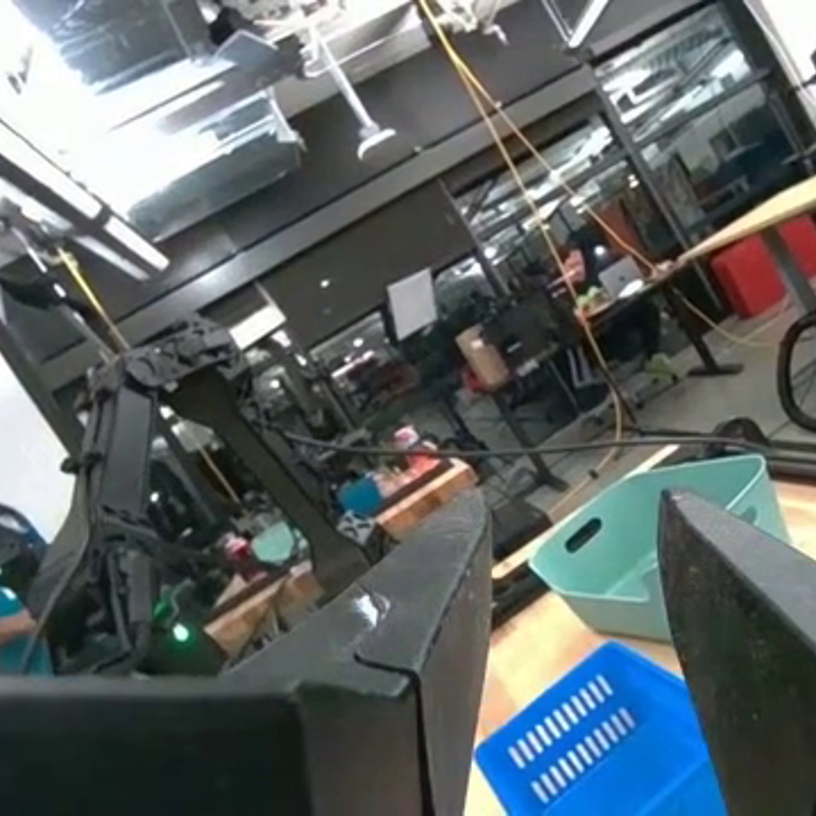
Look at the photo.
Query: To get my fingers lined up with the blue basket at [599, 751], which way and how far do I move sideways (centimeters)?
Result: Approximately 3.7 centimeters right.
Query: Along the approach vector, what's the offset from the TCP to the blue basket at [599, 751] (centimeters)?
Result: Something like 25.6 centimeters.
